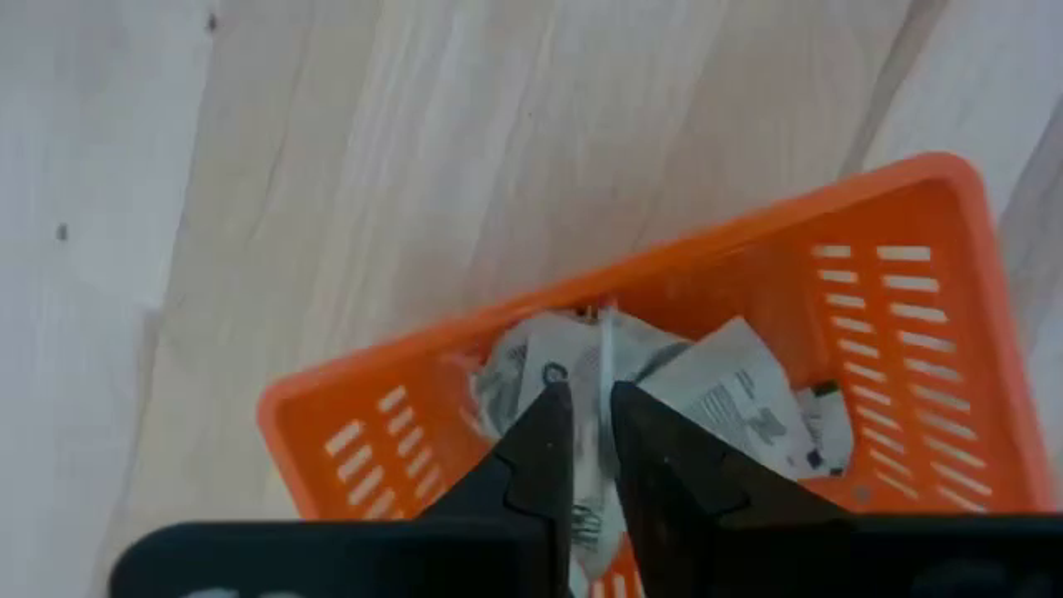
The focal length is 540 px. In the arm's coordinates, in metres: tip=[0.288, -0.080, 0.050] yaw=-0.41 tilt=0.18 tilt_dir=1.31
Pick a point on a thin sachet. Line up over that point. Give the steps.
Thin sachet: at (600, 359)
Going straight down, the gripper lands at: (577, 351)
Error right in the image ≈ 0.006 m
Error up in the image ≈ -0.002 m
Image right, in the arm's axes = (cos(yaw), sin(yaw)) = (cos(-0.41), sin(-0.41)) = (0.917, -0.399)
Image up, in the arm's axes = (-sin(yaw), cos(yaw)) = (0.399, 0.917)
Move = error right × image right + error up × image up = 0.006 × (0.917, -0.399) + (-0.002) × (0.399, 0.917) = (0.005, -0.004) m
Goal = tip + move = (0.288, -0.080) + (0.005, -0.004) = (0.293, -0.084) m
Length of the move = √(0.005² + (-0.004)²) = 0.006 m
Lined up already (within 0.02 m)? 0.006 < 0.02, so yes
